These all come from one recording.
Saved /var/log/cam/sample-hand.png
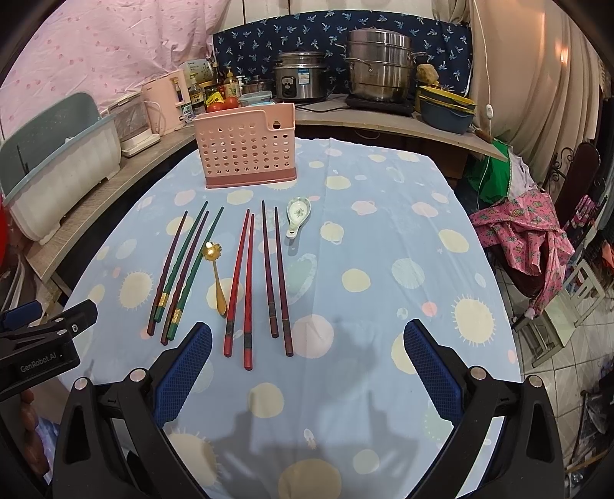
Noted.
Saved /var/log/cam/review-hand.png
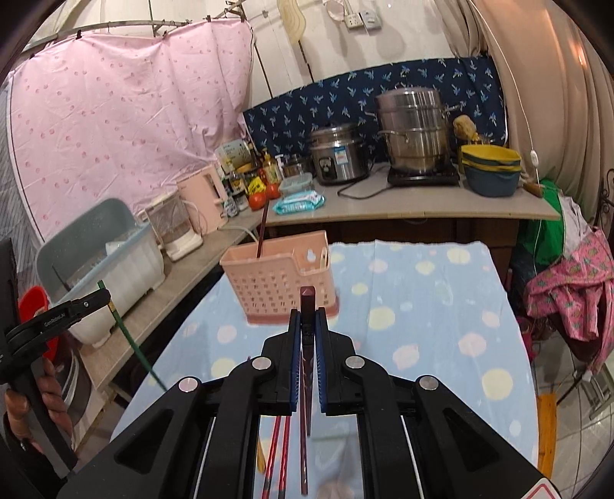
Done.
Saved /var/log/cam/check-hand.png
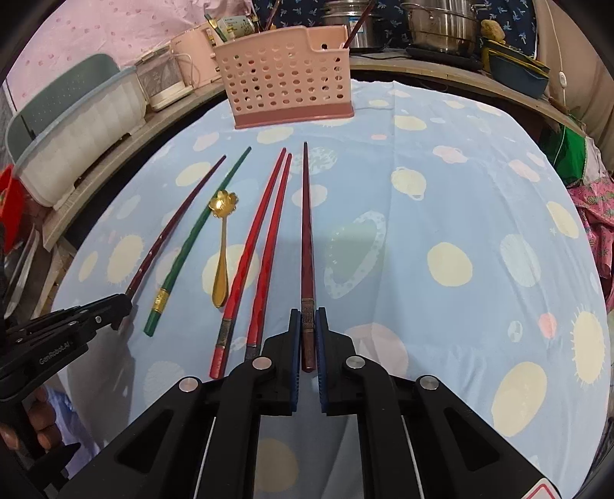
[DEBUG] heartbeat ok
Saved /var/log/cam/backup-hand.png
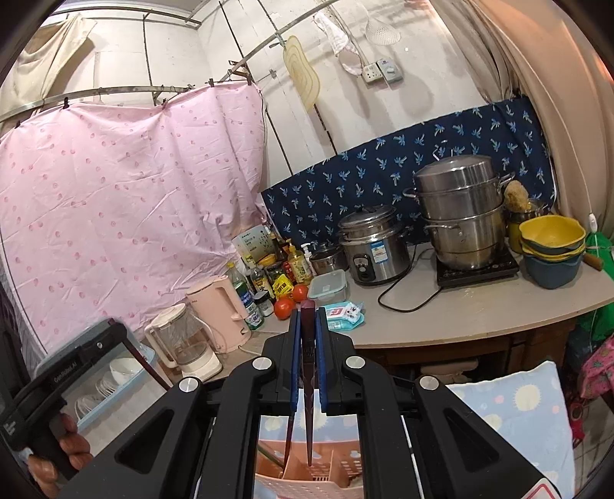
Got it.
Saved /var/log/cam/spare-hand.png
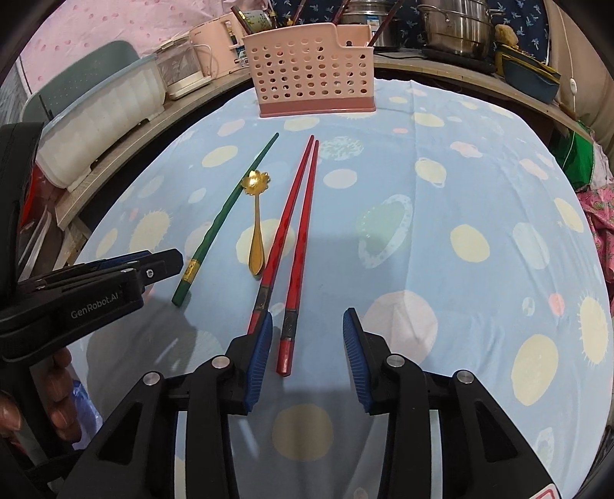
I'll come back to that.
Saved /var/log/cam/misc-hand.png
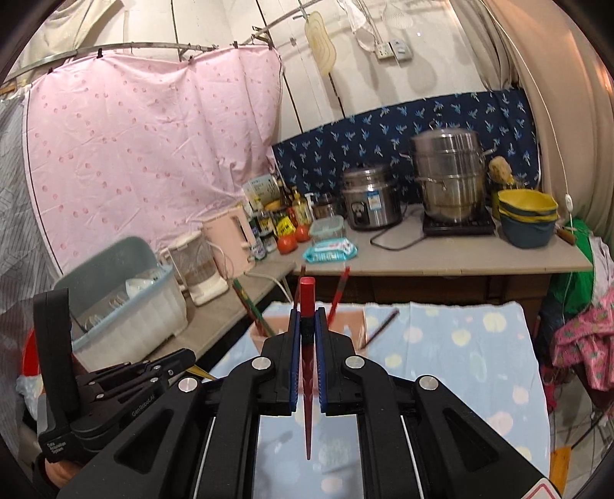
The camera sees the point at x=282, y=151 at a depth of 1.326 metres.
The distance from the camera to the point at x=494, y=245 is 0.602 metres.
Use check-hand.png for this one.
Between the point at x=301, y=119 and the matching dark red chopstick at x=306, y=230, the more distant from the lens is the point at x=301, y=119.
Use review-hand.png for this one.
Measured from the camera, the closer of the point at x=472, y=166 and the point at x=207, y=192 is the point at x=472, y=166.
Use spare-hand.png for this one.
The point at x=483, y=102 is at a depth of 0.321 metres.
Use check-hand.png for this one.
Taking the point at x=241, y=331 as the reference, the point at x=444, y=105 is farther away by 0.164 metres.
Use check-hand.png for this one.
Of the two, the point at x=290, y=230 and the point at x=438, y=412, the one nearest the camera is the point at x=438, y=412.
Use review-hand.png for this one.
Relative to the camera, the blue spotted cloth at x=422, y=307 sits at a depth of 0.388 metres.
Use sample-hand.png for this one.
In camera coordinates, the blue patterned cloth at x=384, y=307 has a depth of 0.252 metres.
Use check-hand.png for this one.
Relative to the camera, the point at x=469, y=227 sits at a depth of 0.154 metres.
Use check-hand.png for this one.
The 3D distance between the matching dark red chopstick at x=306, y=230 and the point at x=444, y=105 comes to 0.368 metres.
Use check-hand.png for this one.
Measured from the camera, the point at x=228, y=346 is 0.135 metres away.
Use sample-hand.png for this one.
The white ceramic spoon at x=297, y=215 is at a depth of 0.365 metres.
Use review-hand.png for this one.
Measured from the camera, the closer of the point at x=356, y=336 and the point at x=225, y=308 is the point at x=356, y=336.
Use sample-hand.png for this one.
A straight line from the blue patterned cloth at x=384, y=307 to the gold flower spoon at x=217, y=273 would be 0.210 metres long.
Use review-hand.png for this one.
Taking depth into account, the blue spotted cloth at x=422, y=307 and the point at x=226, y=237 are 0.654 metres apart.
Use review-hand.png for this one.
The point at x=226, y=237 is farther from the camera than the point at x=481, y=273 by 0.385 metres.
